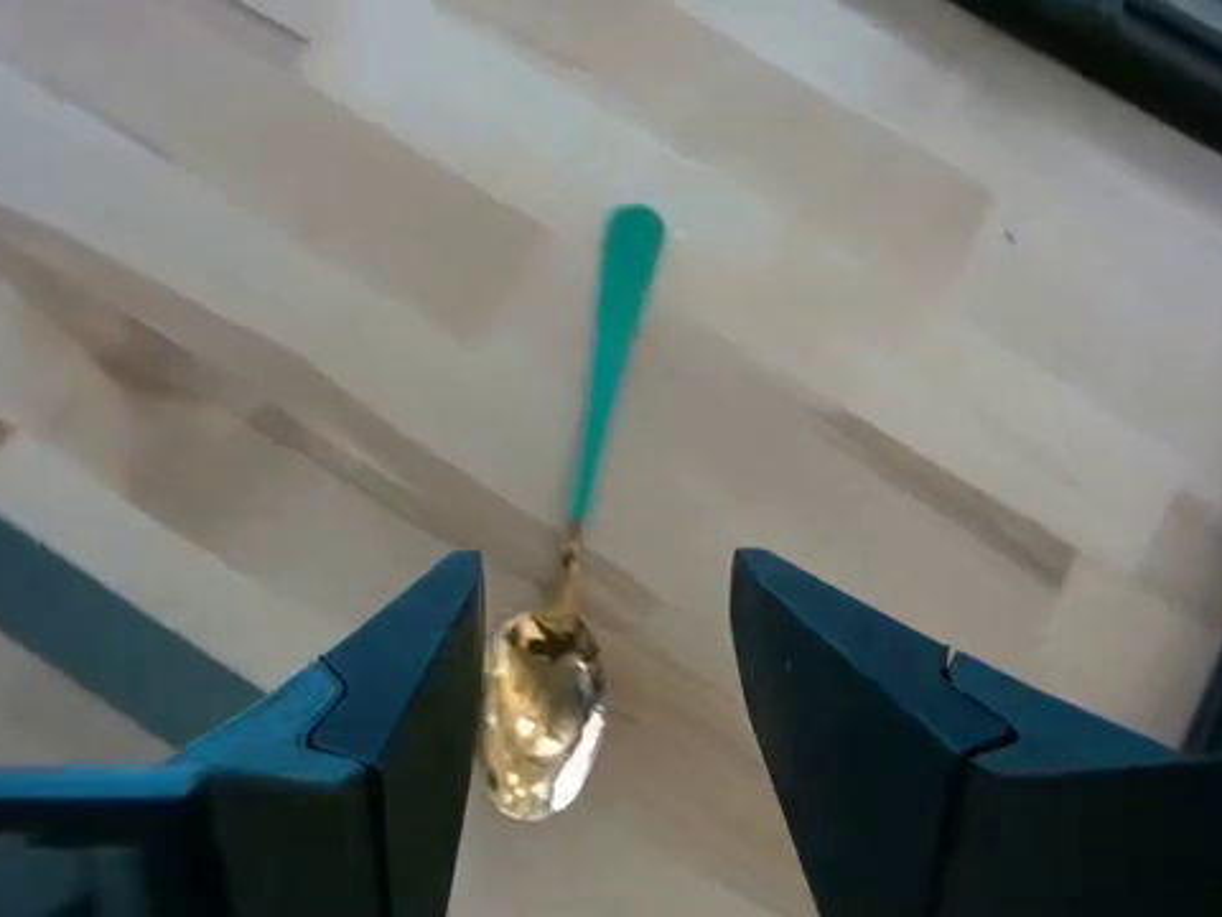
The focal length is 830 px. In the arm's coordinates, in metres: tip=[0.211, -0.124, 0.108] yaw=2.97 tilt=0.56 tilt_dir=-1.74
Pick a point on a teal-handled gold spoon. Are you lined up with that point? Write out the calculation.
Teal-handled gold spoon: at (579, 513)
Going straight down, the gripper lands at: (588, 608)
Offset right in the picture: about -0.002 m
Offset up in the picture: about 0.026 m
Picture right, in the arm's axes = (cos(yaw), sin(yaw)) = (cos(2.97), sin(2.97)) = (-0.985, 0.171)
Picture up, in the arm's axes = (-sin(yaw), cos(yaw)) = (-0.171, -0.985)
Move = offset right * picture right + offset up * picture up = -0.002 * (-0.985, 0.171) + 0.026 * (-0.171, -0.985) = (-0.002, -0.026) m
New position = tip + move = (0.211, -0.124) + (-0.002, -0.026) = (0.209, -0.150) m
Distance to move = sqrt((-0.002)^2 + (-0.026)^2) = 0.026 m
Lined up (within 0.02 m)? 0.026 >= 0.02, so no
